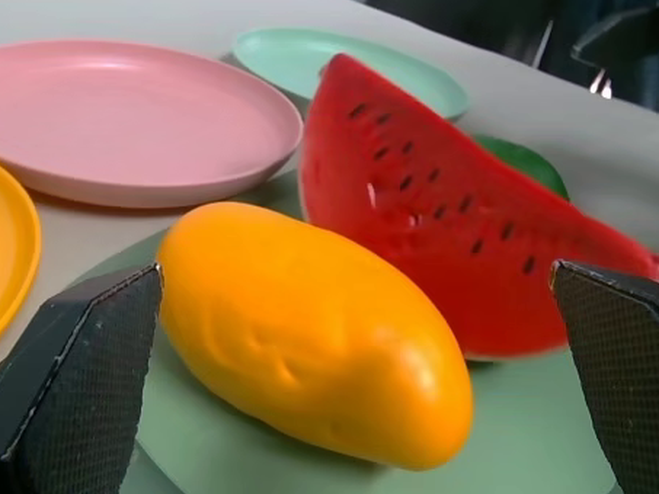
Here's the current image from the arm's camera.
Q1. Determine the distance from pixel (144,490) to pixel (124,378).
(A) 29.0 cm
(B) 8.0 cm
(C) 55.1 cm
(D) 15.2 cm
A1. B

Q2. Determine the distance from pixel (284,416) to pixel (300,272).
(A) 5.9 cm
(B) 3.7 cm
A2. B

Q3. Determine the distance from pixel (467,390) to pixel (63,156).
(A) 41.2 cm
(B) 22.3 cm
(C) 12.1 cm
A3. B

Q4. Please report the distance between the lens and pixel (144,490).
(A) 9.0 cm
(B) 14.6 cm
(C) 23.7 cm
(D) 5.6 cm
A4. B

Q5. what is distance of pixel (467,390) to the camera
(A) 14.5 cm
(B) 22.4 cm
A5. A

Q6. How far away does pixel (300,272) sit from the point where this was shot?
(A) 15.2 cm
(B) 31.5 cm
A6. A

